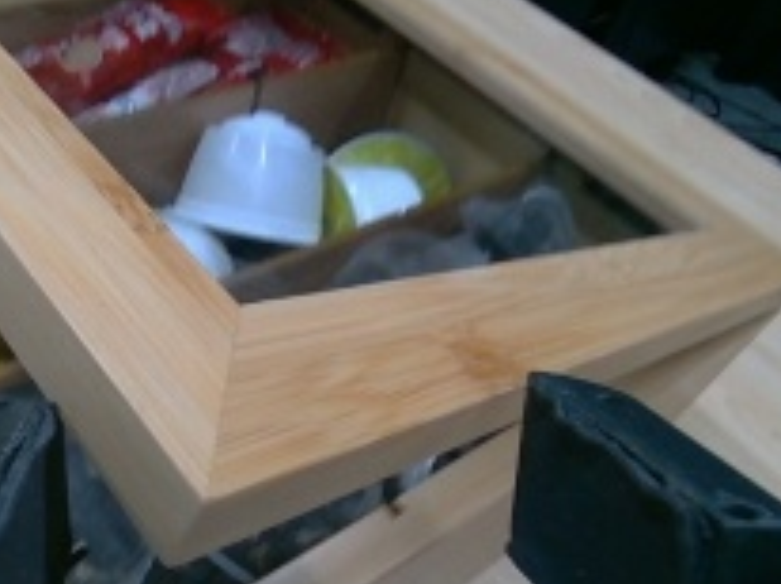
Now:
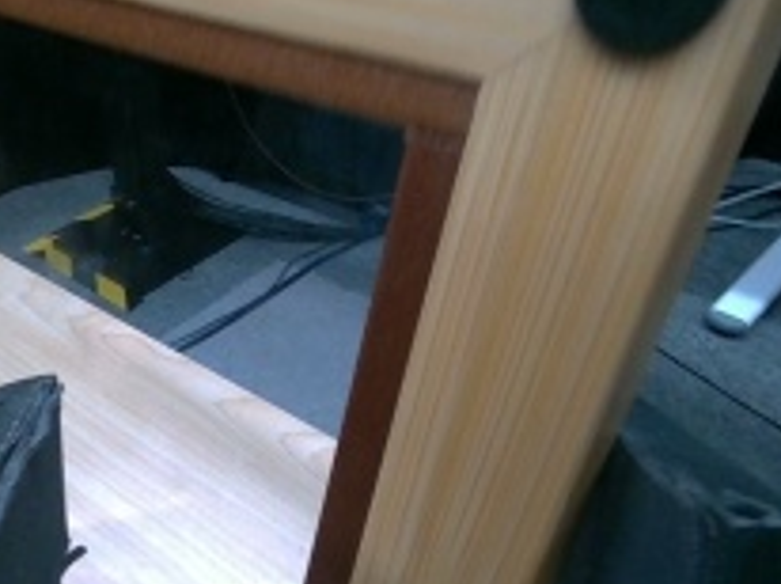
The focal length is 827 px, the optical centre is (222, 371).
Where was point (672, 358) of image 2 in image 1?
hidden
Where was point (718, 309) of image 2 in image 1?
out of view
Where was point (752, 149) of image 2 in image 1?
out of view
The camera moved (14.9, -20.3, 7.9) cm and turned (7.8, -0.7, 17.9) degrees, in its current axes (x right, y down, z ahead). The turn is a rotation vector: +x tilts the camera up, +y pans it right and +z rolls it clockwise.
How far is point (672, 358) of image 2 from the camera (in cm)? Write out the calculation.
In image 1: hidden, so can't triangulate
Estimated depth ≈ 136.7 cm
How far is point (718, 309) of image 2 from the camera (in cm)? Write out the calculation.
In image 1: out of view, so can't triangulate
Estimated depth ≈ 139.9 cm
